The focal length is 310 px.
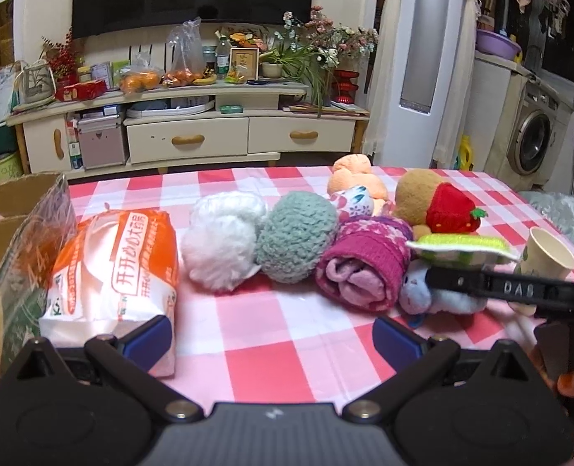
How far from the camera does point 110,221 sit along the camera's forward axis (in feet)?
0.615

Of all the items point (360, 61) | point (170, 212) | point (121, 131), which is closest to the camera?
point (170, 212)

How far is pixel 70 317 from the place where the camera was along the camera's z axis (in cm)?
13.4

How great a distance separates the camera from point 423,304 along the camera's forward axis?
220mm

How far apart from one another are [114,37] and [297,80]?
87.9 centimetres

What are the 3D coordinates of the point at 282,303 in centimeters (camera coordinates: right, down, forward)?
(-0.3, 5.6, 24.1)

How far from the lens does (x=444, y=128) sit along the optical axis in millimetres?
1298

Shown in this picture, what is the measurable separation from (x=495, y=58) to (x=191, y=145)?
5.672ft

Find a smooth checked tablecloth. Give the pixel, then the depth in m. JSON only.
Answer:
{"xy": [276, 328], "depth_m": 0.221}

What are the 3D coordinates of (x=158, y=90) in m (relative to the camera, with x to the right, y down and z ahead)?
(-0.493, -0.562, 1.039)

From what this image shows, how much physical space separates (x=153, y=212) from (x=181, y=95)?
41.07 inches

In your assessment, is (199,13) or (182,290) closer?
(182,290)

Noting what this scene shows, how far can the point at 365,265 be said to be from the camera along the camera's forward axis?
0.731 ft

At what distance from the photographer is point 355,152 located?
145.1cm

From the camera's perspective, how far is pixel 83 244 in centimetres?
16.3

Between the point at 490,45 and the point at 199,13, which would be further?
the point at 490,45

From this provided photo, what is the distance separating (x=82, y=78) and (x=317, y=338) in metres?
1.424

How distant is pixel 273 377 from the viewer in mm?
187
